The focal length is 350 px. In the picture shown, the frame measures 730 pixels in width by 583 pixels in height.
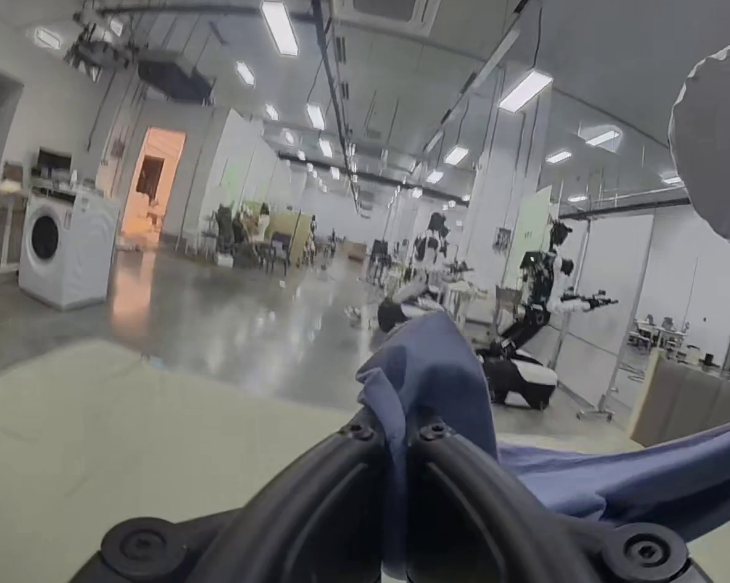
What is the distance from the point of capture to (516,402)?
253.4 centimetres

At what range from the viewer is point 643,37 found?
3095 mm

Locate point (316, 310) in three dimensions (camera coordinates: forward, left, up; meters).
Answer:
(4.637, 0.640, -0.254)

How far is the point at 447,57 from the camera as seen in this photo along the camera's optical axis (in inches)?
230.19

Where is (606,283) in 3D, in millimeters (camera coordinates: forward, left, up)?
(2731, -2219, 29)

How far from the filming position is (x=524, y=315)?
8.655 feet

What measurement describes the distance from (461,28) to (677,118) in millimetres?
5578

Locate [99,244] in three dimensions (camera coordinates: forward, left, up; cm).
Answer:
(219.8, 205.5, 30.1)

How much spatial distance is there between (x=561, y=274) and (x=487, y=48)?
534.9cm

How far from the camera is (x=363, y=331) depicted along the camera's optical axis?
414.4 cm

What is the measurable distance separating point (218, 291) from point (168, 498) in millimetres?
4118

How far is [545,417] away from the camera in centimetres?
240.7

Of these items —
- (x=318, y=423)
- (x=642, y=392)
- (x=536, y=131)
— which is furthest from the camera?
(x=536, y=131)

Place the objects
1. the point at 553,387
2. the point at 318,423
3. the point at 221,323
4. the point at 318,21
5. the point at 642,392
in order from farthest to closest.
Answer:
the point at 318,21 → the point at 221,323 → the point at 553,387 → the point at 642,392 → the point at 318,423

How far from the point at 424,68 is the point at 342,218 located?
12.808 ft

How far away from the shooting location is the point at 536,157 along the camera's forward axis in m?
5.881

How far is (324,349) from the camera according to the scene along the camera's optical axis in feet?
10.460

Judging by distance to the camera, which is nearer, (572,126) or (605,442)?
(605,442)

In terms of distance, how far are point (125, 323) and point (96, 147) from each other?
574.5 centimetres

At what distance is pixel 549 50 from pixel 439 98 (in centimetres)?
309.2

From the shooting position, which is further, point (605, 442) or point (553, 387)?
point (553, 387)

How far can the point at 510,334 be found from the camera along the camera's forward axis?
8.823ft

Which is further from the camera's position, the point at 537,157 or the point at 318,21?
the point at 537,157
